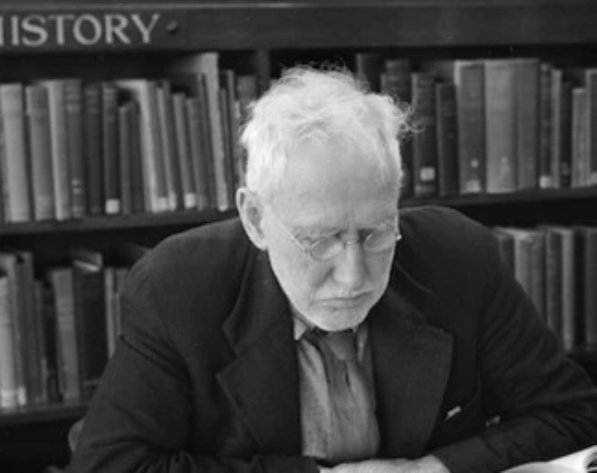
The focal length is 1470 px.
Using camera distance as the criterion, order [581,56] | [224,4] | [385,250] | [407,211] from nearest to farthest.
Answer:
[385,250], [407,211], [224,4], [581,56]

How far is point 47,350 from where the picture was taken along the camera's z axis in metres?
2.65

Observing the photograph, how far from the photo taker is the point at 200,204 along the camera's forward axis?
2697 mm

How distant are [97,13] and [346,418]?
1.19 meters

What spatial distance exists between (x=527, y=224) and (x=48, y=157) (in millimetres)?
1114

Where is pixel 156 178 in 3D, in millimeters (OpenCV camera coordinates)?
(-256, -105, 2672)

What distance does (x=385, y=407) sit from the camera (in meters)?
1.65

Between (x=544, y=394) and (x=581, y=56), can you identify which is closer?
(x=544, y=394)

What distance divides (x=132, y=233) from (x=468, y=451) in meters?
1.33

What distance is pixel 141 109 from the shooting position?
266cm

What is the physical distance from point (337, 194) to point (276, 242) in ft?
0.32

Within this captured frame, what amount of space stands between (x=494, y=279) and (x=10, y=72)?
1276 millimetres

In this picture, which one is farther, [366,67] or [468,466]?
[366,67]

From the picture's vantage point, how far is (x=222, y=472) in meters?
1.54

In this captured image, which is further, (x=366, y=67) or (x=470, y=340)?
(x=366, y=67)

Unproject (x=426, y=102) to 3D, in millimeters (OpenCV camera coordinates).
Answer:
(253, -265, 2920)

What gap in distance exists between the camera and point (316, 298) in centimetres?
155

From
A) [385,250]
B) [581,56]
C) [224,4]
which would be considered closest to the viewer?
[385,250]

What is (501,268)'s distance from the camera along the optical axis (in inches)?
69.5

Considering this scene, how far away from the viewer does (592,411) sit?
1721 millimetres

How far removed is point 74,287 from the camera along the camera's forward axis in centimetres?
267

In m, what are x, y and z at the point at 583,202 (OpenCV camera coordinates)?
(0.63, -0.08, 3.26)

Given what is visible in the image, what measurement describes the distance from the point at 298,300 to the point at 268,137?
0.59ft
